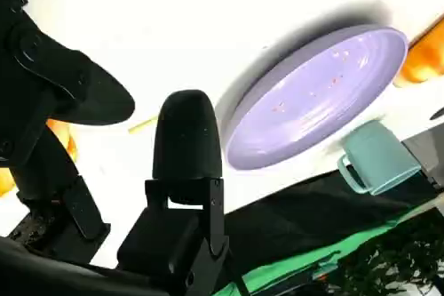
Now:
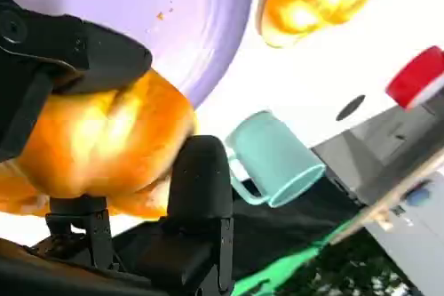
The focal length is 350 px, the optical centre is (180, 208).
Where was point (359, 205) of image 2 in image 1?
[437, 189]
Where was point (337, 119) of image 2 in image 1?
[431, 119]
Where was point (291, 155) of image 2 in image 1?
[394, 156]
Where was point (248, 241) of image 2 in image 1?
[327, 216]
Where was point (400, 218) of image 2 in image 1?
out of view
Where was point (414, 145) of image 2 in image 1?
out of view
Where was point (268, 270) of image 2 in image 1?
[342, 243]
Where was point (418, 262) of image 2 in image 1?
out of view
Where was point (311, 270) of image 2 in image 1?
[371, 246]
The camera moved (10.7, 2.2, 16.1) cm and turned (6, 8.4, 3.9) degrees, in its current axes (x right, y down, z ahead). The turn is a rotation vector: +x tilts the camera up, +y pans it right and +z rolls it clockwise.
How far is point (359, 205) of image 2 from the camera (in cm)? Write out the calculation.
In image 1: (437, 189)
Lens distortion: small
Corrected for the turn = (437, 189) rotated by (-6, -8.4, -3.9) degrees = (364, 212)
Disparity in y = 212 - 205 = 7 px, too small to triangulate
Depth ≈ 101.7 cm
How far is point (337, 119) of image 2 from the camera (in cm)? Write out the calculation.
In image 1: (431, 119)
Lens distortion: too large to triangulate
Depth ≈ 58.1 cm
